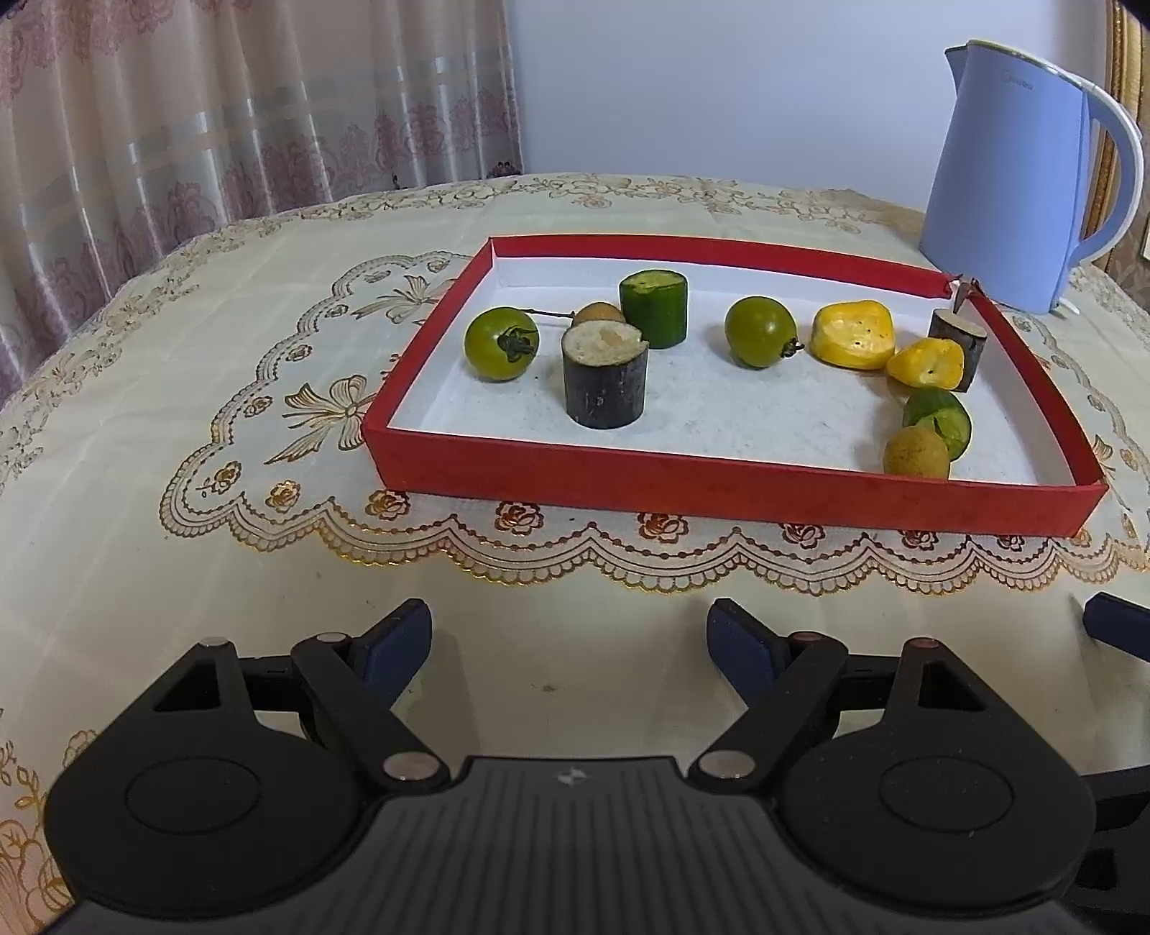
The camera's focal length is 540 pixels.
1. Pick the nearer of the red tray at pixel (481, 465) and the green round fruit at pixel (501, 342).
red tray
2. Determine the physical width of the green round fruit at pixel (501, 342). Give it in mm.
34
3. From the camera, how far is the red-rimmed white tray at pixel (784, 443), in mm?
214
4. Work out how far the green round fruit at pixel (501, 342) is from the red-rimmed white tray at pixel (784, 443). Give it in mm.
129
